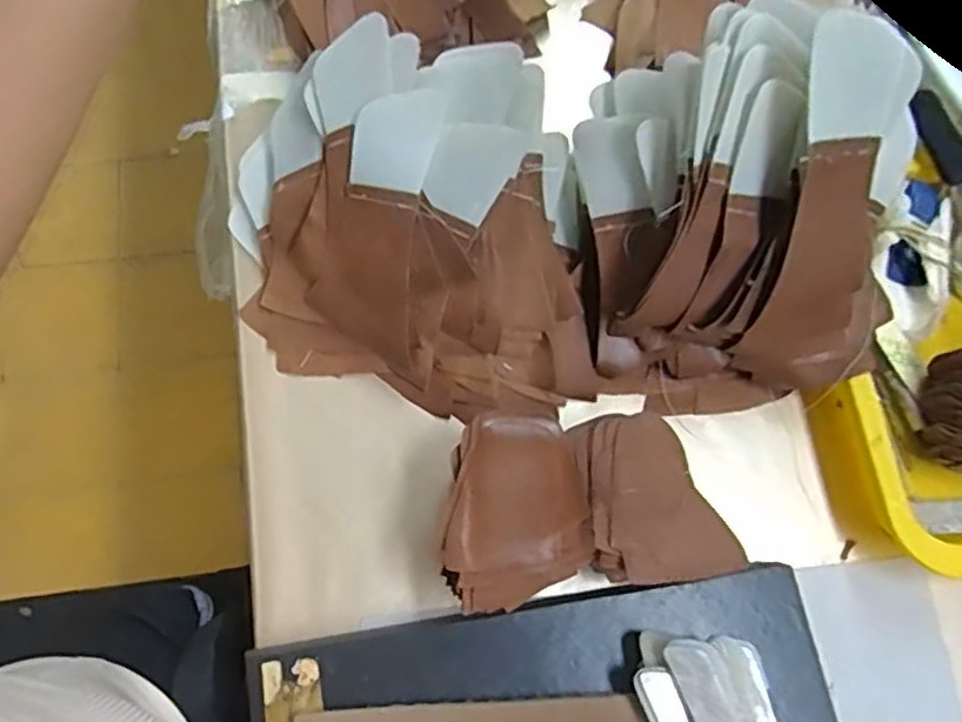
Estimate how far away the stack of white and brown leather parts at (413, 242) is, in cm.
43.7
